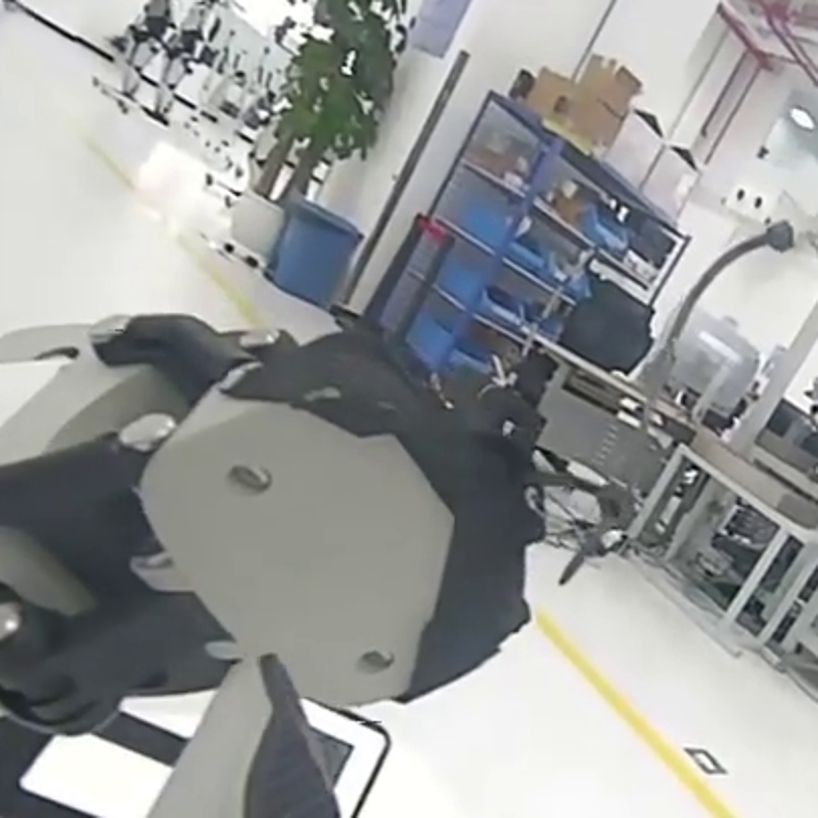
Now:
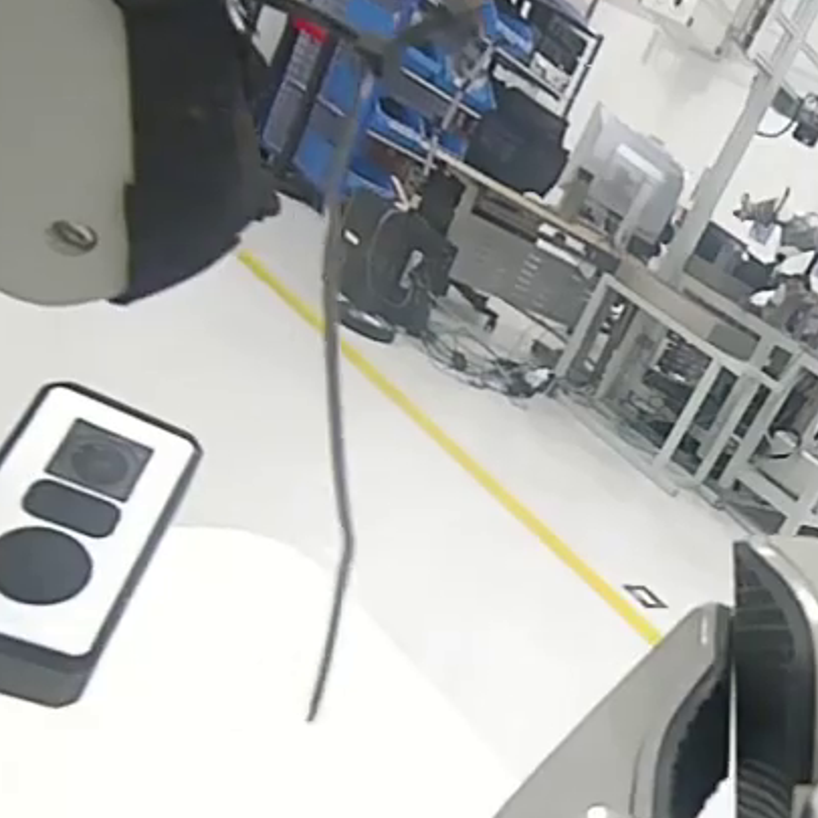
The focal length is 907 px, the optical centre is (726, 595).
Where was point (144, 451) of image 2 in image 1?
[347, 746]
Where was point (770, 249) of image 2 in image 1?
out of view
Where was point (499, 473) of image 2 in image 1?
[570, 630]
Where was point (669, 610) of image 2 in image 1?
[729, 776]
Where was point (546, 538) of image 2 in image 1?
[612, 697]
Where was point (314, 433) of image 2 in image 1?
hidden
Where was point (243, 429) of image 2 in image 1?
hidden
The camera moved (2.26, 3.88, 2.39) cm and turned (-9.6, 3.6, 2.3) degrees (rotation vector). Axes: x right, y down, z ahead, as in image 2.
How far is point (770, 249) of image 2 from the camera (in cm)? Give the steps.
Same point in image 1: out of view, so can't triangulate
Depth ≈ 419.2 cm
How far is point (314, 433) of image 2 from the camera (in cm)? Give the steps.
Same point in image 1: hidden, so can't triangulate
Depth ≈ 253.7 cm
